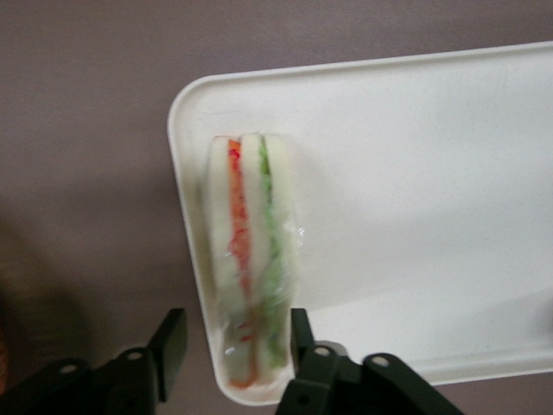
Operator: Estimate the real-world distance between the sandwich at [251, 260] and the surface at [410, 175]. Measure in mm. Reply in plain English.
Robot: About 143 mm apart.
Operator: Estimate the real-world distance between the surface at [276, 47] and the surface at [487, 227]. Measure in mm. Reply in plain English.
Robot: About 209 mm apart.
Operator: Estimate the real-world distance between the surface at [522, 346] and the surface at [143, 103]. Measure in mm. Reply in plain English.
Robot: About 370 mm apart.
Operator: Estimate the real-world distance between the surface at [461, 143] and the surface at [181, 100]. Measure in mm. Reply in plain English.
Robot: About 200 mm apart.
Operator: In this picture, how far from the camera is the sandwich at [251, 260] (mm)? Reply in plain English.
Robot: Maybe 173 mm.
Operator: In this image, which is closer: the surface at [522, 346] or the surface at [276, 47]? Reply in plain English.
Robot: the surface at [276, 47]
Operator: So is the surface at [143, 103] further from the camera than 550 mm, would you say?
Robot: No
Operator: Is the camera closer to the surface at [181, 100] than to the surface at [487, 227]?
Robot: Yes
